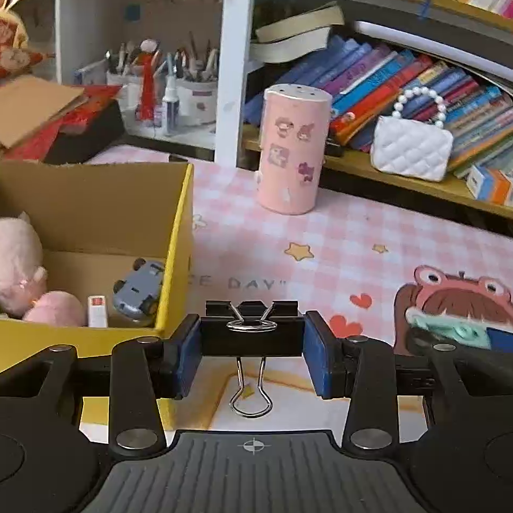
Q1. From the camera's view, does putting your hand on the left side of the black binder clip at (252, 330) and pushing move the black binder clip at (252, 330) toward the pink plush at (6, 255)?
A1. no

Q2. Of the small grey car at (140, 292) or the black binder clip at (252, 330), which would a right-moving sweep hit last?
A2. the black binder clip

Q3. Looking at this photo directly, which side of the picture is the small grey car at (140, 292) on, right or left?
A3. left

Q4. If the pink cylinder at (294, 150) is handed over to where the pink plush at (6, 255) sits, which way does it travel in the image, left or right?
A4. left

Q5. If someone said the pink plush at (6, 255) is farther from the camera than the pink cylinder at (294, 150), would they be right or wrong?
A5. wrong

